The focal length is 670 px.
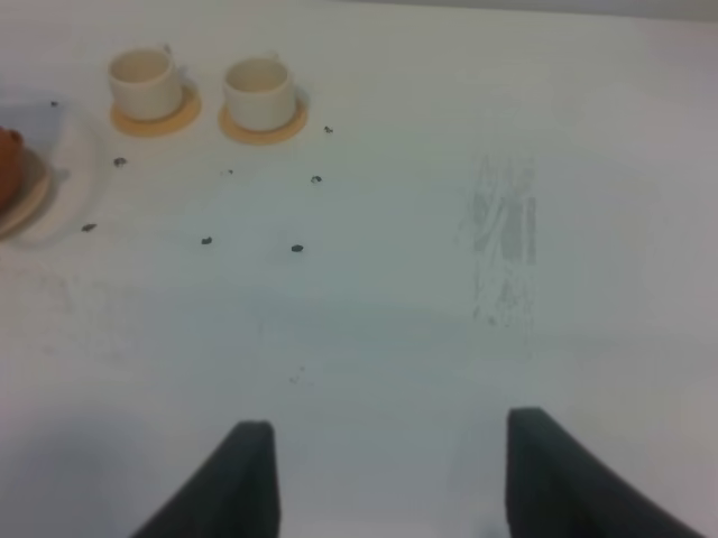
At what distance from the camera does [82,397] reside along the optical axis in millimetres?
402

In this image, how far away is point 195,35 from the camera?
2.175 feet

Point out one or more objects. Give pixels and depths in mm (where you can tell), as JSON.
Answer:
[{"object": "teacups", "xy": [139, 79], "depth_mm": 564}, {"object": "disc", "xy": [45, 186], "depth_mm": 510}, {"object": "teapot", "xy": [7, 157]}]

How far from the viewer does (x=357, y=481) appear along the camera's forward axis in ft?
1.188

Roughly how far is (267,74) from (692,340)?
368 mm

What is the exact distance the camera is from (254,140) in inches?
21.60

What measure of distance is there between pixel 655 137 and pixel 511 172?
4.89 inches

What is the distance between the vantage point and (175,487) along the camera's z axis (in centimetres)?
36.4

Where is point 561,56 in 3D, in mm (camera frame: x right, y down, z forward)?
(186, -198, 620)

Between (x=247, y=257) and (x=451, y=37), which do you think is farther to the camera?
(x=451, y=37)

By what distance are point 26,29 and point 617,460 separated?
0.660 metres

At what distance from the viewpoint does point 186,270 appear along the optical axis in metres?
0.465

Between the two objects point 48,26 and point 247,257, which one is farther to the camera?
point 48,26

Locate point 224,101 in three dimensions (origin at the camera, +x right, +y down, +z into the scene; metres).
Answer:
(-0.105, -0.138, 0.544)

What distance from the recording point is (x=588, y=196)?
49.9cm

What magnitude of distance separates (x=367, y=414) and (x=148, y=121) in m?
0.319

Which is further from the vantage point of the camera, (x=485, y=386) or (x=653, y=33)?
(x=653, y=33)

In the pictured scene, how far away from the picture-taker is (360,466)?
1.206ft
